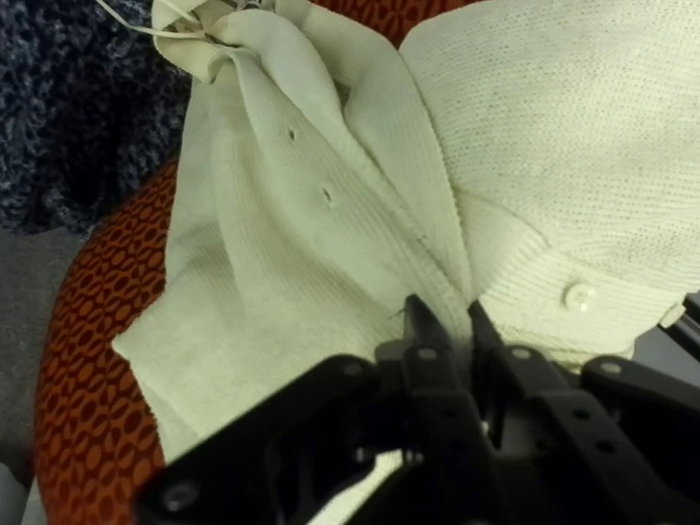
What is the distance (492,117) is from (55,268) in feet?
4.18

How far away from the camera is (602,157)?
0.17 metres

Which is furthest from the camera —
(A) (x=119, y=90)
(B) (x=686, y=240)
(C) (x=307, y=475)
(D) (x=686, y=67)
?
(A) (x=119, y=90)

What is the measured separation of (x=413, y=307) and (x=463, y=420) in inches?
2.51

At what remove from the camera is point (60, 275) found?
1.24 m

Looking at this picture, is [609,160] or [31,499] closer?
[609,160]

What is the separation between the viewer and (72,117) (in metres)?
0.42

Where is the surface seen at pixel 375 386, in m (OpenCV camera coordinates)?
(0.006, 0.028, 0.120)

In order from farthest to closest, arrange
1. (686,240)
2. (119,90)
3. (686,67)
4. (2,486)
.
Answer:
1. (2,486)
2. (119,90)
3. (686,240)
4. (686,67)

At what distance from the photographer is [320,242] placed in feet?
0.68

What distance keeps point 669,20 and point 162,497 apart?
0.18 metres

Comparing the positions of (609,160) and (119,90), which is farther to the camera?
(119,90)

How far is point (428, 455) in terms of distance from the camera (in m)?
0.09

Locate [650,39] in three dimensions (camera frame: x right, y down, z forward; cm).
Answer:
(8.9, -6.7, 16.1)

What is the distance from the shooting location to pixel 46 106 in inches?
15.65

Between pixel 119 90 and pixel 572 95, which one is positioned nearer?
pixel 572 95

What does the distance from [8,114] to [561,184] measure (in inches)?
16.46

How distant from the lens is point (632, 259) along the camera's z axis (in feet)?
0.61

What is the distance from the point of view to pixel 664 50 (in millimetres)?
162

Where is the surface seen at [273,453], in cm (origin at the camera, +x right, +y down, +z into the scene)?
(-1.4, 3.4, 9.4)

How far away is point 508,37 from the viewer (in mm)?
176

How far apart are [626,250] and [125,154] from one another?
42.4cm

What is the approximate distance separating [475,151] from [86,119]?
14.32 inches
